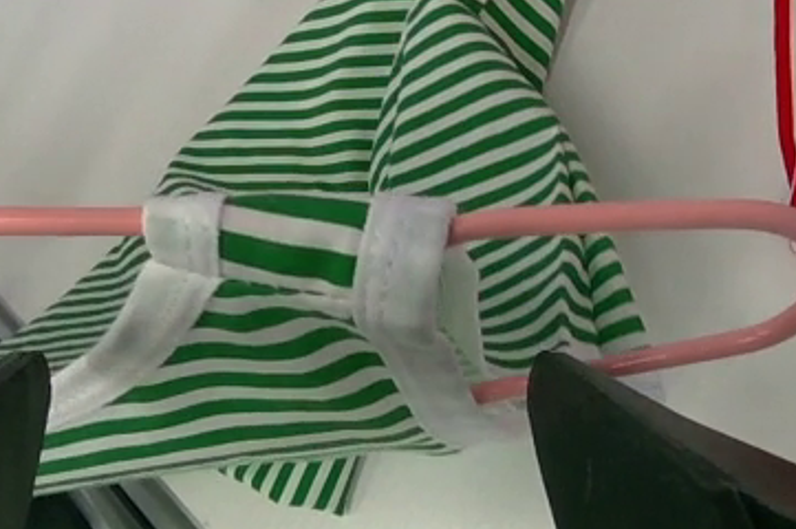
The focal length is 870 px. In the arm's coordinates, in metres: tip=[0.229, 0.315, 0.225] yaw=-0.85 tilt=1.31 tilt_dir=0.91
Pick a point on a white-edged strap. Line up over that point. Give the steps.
White-edged strap: at (298, 254)
Where the gripper would land: (629, 490)
Gap right in the image ≈ 0.016 m, ignoring height (the point only appears left of the landing spot because of the viewpoint)
Gap up in the image ≈ 0.012 m
Image right, in the arm's axes = (cos(yaw), sin(yaw)) = (cos(-0.85), sin(-0.85)) = (0.660, -0.751)
Image up, in the arm's axes = (-sin(yaw), cos(yaw)) = (0.751, 0.660)
Move = gap right × image right + gap up × image up = 0.016 × (0.660, -0.751) + 0.012 × (0.751, 0.660) = (0.020, -0.004) m
Target = tip + move = (0.229, 0.315) + (0.020, -0.004) = (0.249, 0.311) m
Distance to move = √(0.020² + (-0.004)²) = 0.02040 m
Lined up before the move (within 0.02 m)? 0.02040 ≥ 0.02, so no
